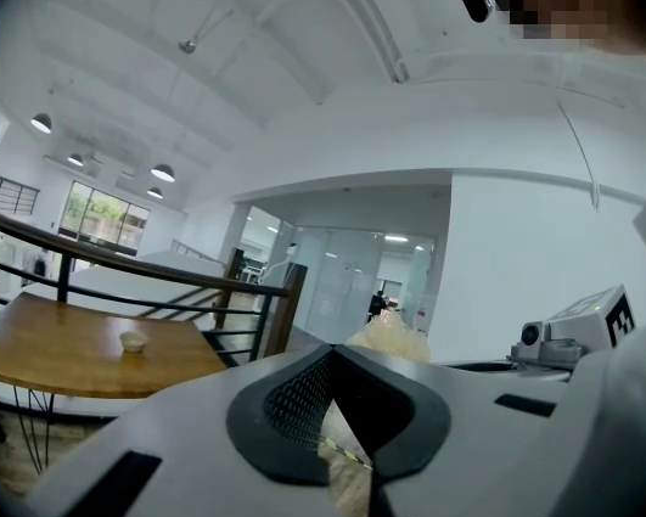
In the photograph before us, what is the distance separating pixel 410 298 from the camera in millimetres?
3176

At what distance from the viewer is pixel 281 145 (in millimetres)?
2419

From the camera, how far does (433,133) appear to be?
44.80 inches

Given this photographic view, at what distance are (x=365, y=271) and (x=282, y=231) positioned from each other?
244.9 centimetres

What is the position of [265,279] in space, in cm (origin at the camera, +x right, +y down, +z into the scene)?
(-142.7, 52.0, 447.9)

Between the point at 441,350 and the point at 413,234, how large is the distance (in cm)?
249.2

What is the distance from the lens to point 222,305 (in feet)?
8.343

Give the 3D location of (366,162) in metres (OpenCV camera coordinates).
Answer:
(0.379, -0.841, 1.461)

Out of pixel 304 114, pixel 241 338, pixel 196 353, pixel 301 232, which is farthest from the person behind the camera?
pixel 301 232

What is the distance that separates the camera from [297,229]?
191.06 inches

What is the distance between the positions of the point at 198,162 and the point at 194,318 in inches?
178.65

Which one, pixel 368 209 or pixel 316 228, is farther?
pixel 316 228

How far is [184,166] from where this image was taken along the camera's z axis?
14.650ft

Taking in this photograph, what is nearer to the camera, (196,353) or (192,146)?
(196,353)

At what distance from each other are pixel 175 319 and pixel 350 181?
2822 millimetres

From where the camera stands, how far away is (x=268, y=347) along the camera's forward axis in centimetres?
164.9

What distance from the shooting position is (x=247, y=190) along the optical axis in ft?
8.835

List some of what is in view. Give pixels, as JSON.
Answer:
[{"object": "bowl", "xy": [134, 338]}]
